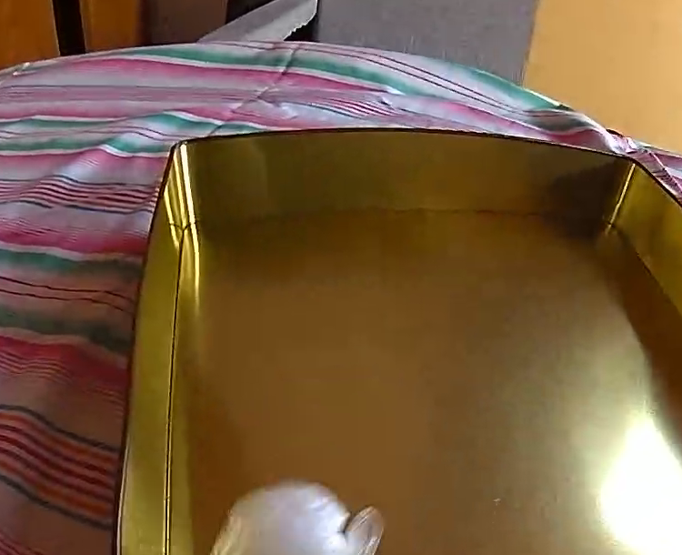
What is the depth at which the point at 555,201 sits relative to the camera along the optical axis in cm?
33.4

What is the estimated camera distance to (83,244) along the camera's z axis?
0.290m

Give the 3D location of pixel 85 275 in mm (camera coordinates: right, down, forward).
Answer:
(-130, -6, 268)

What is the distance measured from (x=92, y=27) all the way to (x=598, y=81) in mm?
962

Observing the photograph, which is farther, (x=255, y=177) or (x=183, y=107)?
(x=183, y=107)

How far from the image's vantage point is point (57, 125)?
16.81 inches

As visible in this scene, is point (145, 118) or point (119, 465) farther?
point (145, 118)

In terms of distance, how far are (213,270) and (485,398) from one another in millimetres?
141

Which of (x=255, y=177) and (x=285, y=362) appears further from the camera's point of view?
(x=255, y=177)

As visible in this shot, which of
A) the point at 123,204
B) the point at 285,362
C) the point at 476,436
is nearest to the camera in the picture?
the point at 476,436

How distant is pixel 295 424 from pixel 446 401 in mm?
62

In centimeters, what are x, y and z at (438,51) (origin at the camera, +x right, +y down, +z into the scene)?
(17.7, -41.4, 94.1)

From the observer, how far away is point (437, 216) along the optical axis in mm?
326

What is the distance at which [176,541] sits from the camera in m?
0.159

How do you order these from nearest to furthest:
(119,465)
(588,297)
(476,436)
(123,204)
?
(119,465)
(476,436)
(588,297)
(123,204)

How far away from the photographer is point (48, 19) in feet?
3.005

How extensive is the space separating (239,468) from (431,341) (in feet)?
0.339

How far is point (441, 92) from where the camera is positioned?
494 millimetres

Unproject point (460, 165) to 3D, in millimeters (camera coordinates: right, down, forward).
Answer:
(68, -67, 315)

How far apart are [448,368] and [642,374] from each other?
103 millimetres

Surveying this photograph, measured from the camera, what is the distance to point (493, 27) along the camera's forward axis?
2.940 ft

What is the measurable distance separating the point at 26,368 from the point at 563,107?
1.619 ft

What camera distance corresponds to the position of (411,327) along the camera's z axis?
250 mm
